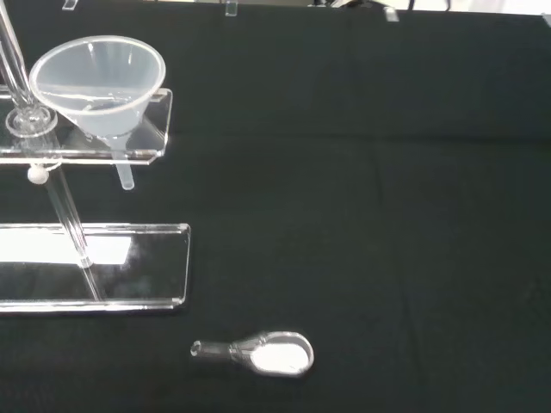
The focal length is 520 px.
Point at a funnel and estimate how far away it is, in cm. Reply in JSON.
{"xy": [100, 81], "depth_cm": 38.5}
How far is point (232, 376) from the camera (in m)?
0.457
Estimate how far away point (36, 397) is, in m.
0.436
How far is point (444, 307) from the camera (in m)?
0.516
